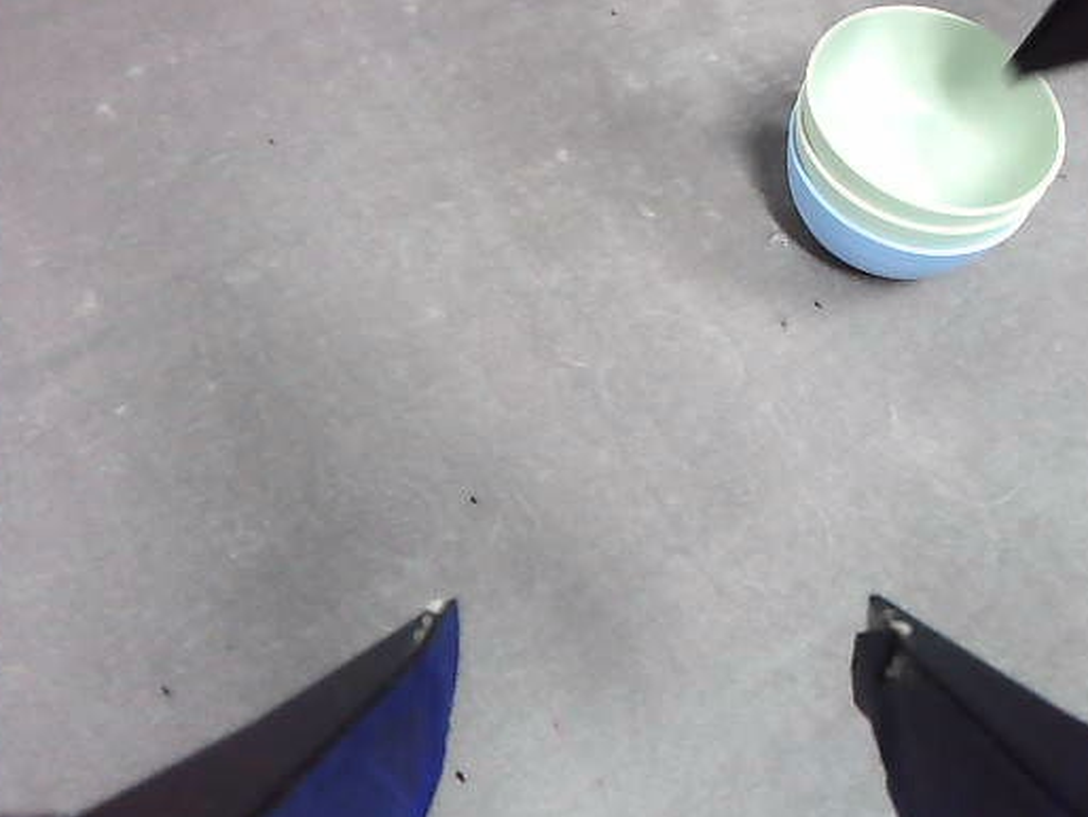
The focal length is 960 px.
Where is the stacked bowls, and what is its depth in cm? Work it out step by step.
Location: (923, 140)
Endpoints: (829, 254), (993, 35)
Size in pixels = √((993 - 829)² + (254 - 35)²) = 274 px
Real size ≈ 14.6 cm
Depth = focal length · real size / size in pixels = 960 · 14.6 / 274 = 51.2 cm
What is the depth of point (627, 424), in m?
0.48
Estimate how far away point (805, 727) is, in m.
0.42
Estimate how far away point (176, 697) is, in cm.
39.1
